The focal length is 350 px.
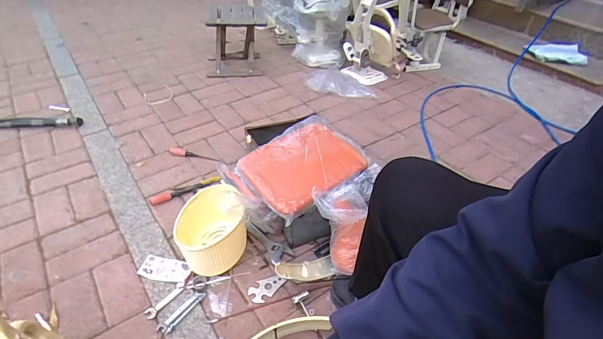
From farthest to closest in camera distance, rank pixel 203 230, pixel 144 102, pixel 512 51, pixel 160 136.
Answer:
pixel 512 51 > pixel 144 102 > pixel 160 136 > pixel 203 230

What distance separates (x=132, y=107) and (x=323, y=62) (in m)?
0.95

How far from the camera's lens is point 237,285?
92.2 centimetres

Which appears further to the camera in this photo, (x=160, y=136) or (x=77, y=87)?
(x=77, y=87)

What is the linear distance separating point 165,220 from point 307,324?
0.55m

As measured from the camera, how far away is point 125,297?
34.29 inches

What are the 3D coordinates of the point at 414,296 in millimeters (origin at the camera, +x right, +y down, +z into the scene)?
(119, 135, 369)

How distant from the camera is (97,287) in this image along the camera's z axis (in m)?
0.89

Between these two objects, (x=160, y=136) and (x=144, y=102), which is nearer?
(x=160, y=136)

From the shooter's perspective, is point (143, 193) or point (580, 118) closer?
point (143, 193)

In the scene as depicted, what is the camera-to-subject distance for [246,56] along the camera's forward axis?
186.9 centimetres

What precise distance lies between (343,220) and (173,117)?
961 millimetres

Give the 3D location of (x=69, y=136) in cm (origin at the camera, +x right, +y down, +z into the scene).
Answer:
(-90.1, -12.8, 136.1)

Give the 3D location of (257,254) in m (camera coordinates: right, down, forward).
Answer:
(-0.126, 0.241, 0.994)

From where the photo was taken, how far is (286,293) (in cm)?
89.8

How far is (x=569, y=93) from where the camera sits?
5.105ft

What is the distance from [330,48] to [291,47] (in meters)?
0.26

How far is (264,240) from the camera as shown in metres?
1.02

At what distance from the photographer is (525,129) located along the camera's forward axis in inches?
54.37

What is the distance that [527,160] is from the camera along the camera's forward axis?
124.7 cm

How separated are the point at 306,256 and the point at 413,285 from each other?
2.035 feet

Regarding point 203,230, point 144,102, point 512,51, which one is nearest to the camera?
point 203,230

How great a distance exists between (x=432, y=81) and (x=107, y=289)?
1.56m
